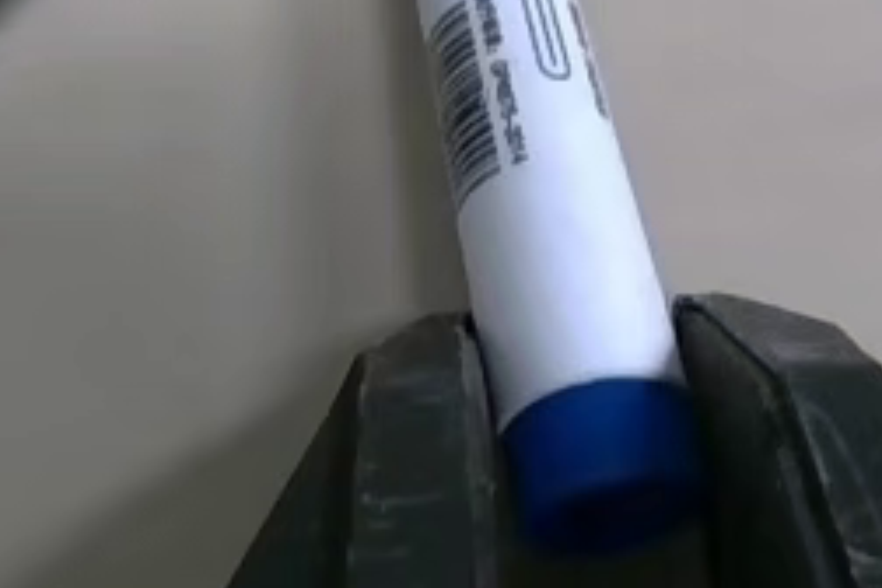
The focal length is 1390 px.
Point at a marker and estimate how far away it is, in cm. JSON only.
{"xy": [568, 299], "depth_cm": 9.8}
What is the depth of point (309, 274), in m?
0.115
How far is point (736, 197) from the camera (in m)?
0.117
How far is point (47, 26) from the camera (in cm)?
13.0
